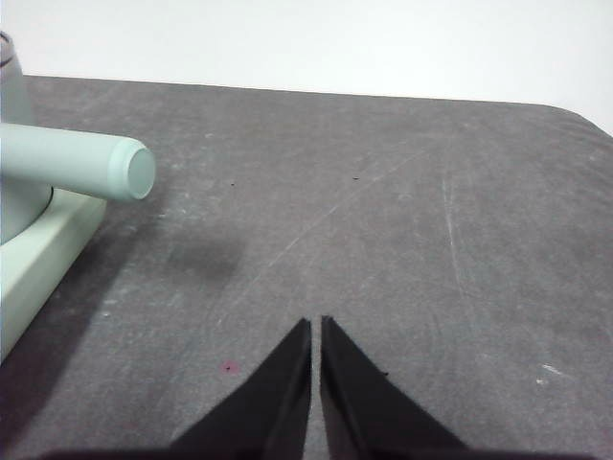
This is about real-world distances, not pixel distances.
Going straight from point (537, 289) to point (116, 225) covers 0.33 m.
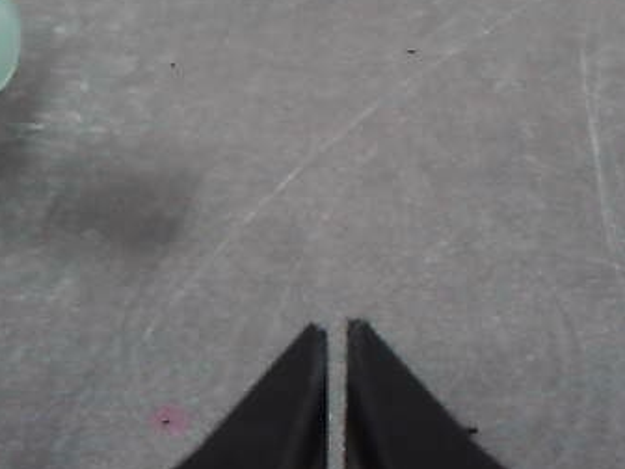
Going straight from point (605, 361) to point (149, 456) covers 0.15 m.
